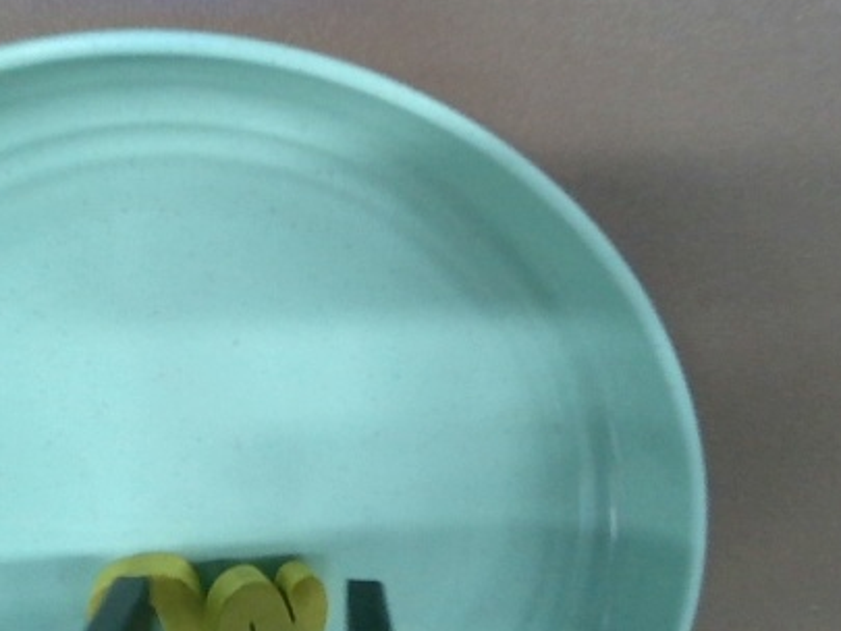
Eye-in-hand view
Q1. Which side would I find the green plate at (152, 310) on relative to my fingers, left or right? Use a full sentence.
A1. With respect to the fingers, the green plate at (152, 310) is located on the left.

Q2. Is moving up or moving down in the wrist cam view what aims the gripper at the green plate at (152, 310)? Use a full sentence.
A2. To aim directly at the green plate at (152, 310), the end effector must shift, in its own camera frame, up.

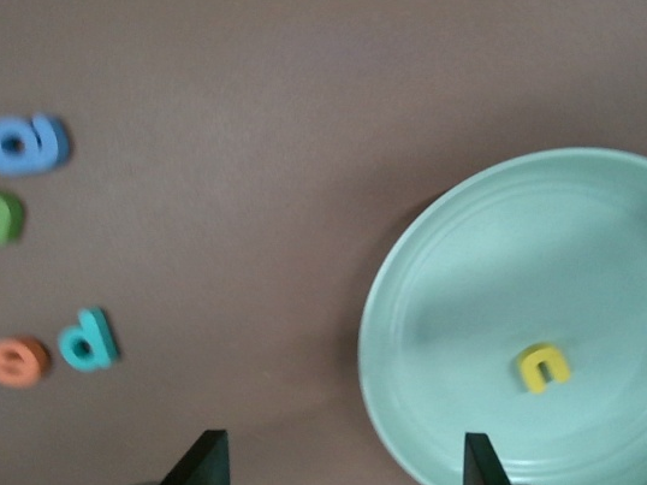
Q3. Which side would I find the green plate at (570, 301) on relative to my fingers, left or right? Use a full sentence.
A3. With respect to the fingers, the green plate at (570, 301) is located on the right.

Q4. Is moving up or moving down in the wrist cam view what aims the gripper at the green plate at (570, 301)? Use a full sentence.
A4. To aim directly at the green plate at (570, 301), the end effector must shift, in its own camera frame, up.

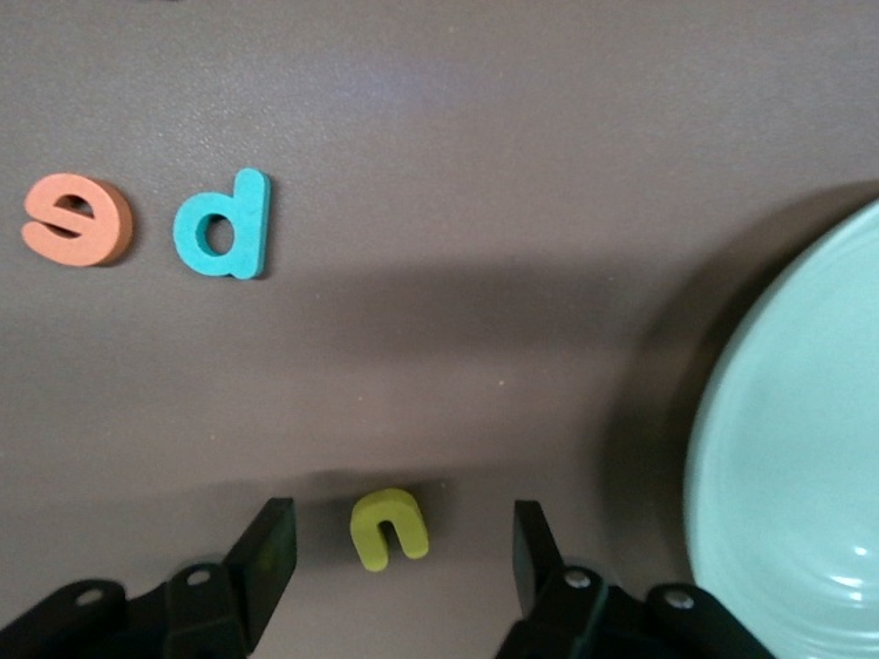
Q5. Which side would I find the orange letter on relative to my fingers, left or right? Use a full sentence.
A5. With respect to the fingers, the orange letter is located on the left.

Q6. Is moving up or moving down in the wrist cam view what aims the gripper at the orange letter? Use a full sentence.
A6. To aim directly at the orange letter, the end effector must shift, in its own camera frame, up.

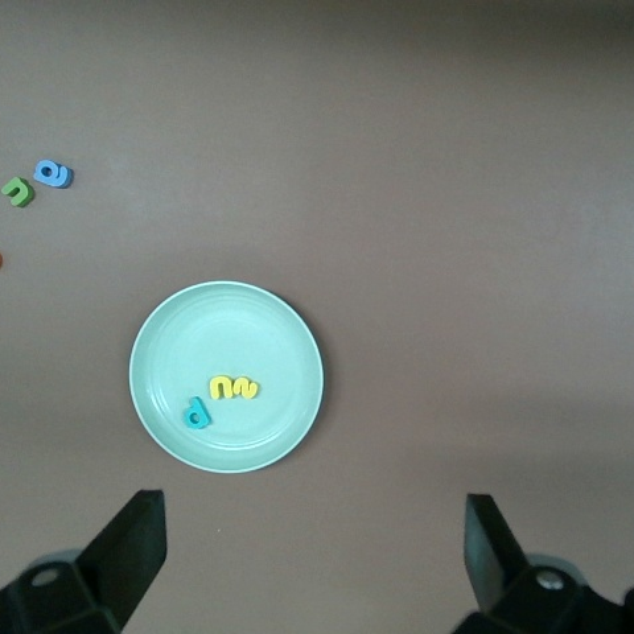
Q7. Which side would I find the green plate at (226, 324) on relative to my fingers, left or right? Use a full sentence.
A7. With respect to the fingers, the green plate at (226, 324) is located on the left.

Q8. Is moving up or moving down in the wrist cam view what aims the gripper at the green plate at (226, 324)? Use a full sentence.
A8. To aim directly at the green plate at (226, 324), the end effector must shift, in its own camera frame, up.

